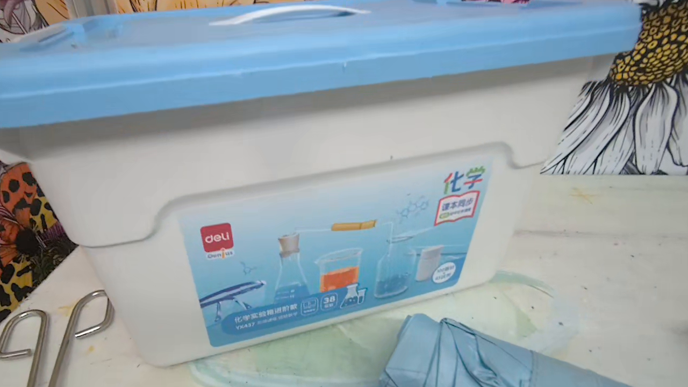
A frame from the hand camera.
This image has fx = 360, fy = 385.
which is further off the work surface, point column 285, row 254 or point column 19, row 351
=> Point column 285, row 254
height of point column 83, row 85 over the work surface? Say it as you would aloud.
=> Seventeen centimetres
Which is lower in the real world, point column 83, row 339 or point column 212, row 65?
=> Point column 83, row 339
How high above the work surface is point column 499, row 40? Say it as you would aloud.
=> Seventeen centimetres
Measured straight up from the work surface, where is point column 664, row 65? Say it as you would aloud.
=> Eleven centimetres
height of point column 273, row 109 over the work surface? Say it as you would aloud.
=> Sixteen centimetres
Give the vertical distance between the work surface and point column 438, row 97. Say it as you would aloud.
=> Fifteen centimetres
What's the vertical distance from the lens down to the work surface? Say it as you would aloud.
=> Twenty centimetres
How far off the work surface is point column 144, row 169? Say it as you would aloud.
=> Fourteen centimetres
